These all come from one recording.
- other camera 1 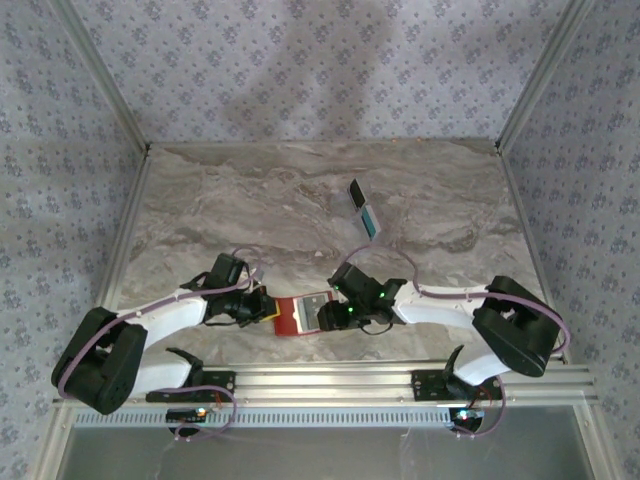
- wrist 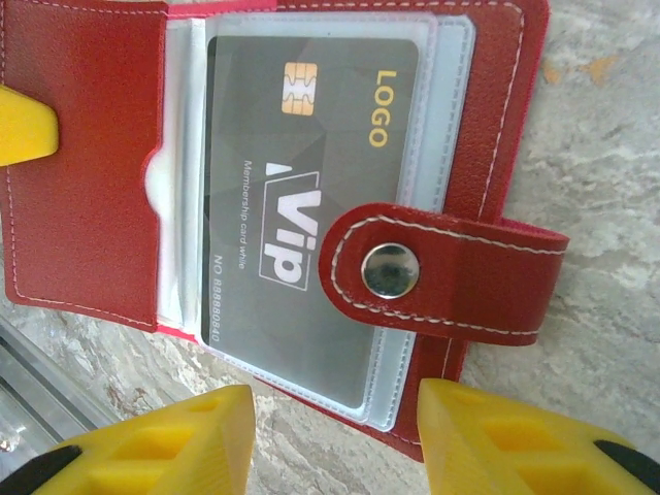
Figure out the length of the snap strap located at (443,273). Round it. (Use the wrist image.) 4 cm
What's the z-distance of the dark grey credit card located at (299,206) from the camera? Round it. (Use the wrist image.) 10 cm
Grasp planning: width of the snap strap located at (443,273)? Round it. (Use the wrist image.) 2 cm
